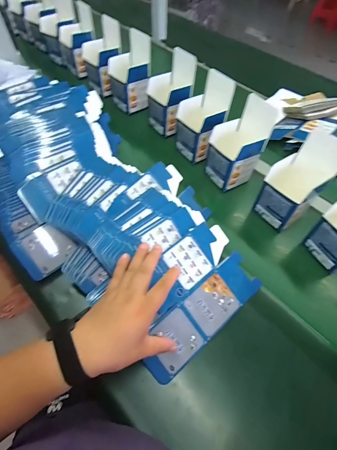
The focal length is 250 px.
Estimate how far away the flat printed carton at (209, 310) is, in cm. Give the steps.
Opposite edges: (242, 270), (146, 368)
Actual size: about 22.8 cm
Size in pixels = sqrt((242 - 146)^2 + (368 - 270)^2) = 137 px
Depth = focal length * actual size / size in pixels = 250 * 22.8 / 137 = 41.6 cm
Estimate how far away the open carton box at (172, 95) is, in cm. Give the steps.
Opposite edges: (188, 51), (153, 128)
Actual size: about 22.0 cm
Size in pixels = sqrt((188 - 153)^2 + (128 - 51)^2) = 85 px
Depth = focal length * actual size / size in pixels = 250 * 22.0 / 85 = 64.7 cm
